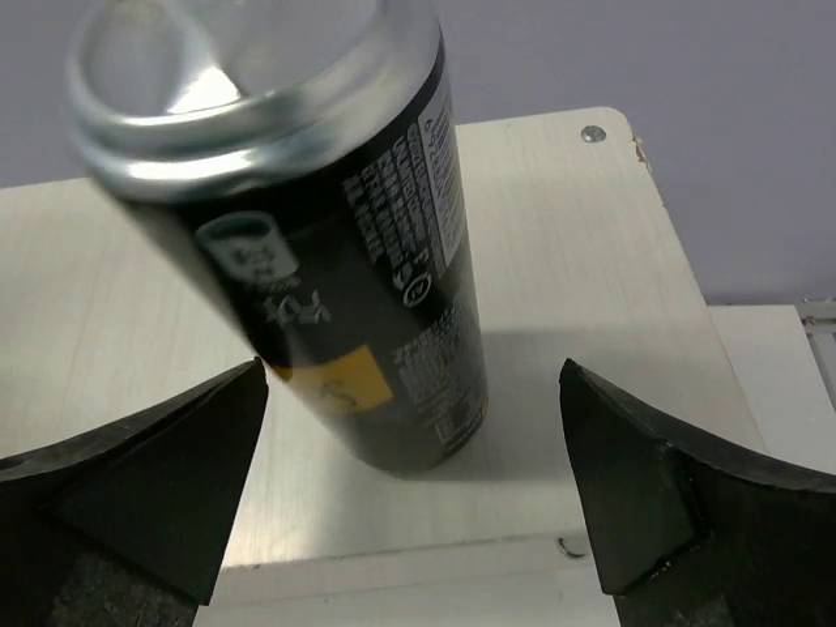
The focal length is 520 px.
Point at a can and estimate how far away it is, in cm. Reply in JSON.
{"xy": [274, 137], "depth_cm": 6.1}
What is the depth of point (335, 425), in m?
0.135
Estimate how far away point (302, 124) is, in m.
0.062
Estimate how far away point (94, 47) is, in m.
0.068
